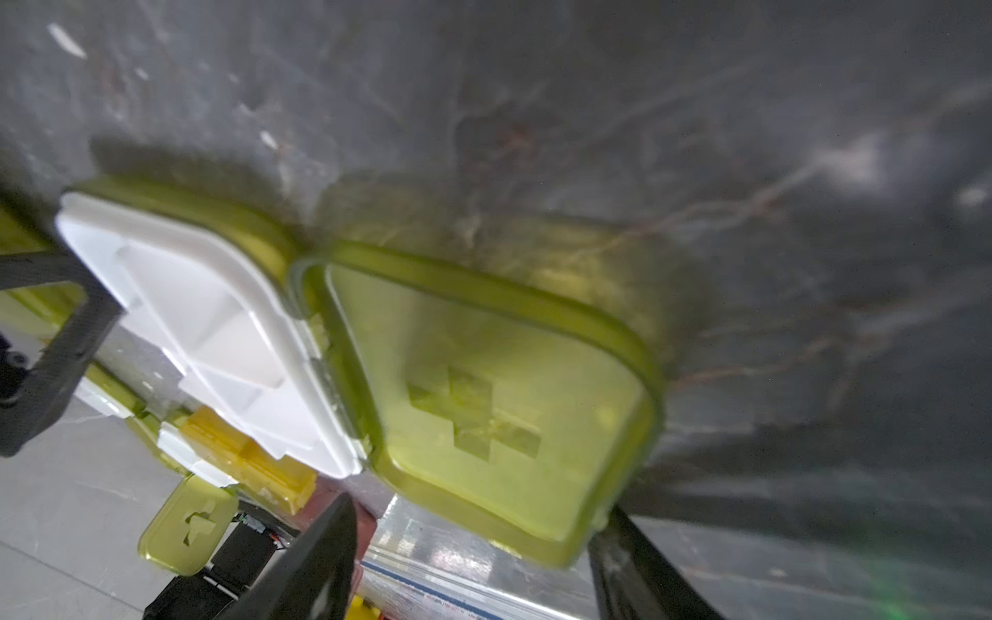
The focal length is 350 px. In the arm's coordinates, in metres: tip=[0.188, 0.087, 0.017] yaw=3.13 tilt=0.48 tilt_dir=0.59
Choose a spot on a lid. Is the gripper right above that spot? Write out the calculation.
Lid: at (191, 259)
Spot straight below the gripper: (499, 459)
Gap right in the picture ≈ -0.065 m
Gap up in the picture ≈ 0.060 m
Picture right, in the arm's axes = (cos(yaw), sin(yaw)) = (cos(3.13), sin(3.13)) = (-1.000, 0.012)
Picture up, in the arm's axes = (-sin(yaw), cos(yaw)) = (-0.012, -1.000)
Move = gap right · picture right + gap up · picture up = -0.065 · (-1.000, 0.012) + 0.060 · (-0.012, -1.000) = (0.064, -0.061) m
Goal = tip + move = (0.188, 0.087) + (0.064, -0.061) = (0.252, 0.026) m
Distance to move = √(0.064² + (-0.061)²) = 0.088 m
Lined up (within 0.02 m)? 0.088 ≥ 0.02, so no
